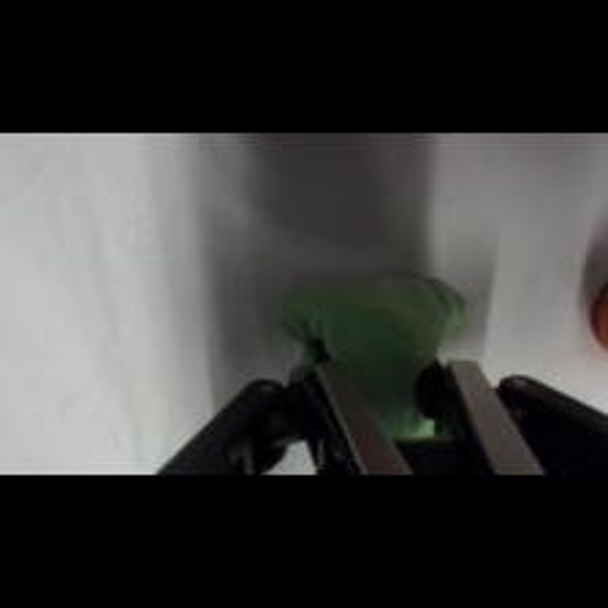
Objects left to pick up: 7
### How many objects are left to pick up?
7 objects

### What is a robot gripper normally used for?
It is used to grasp and move objects.

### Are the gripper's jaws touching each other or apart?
Apart

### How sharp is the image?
The image is blurry and lacks fine detail.

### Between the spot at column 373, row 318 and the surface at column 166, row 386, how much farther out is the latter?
4.8 cm.

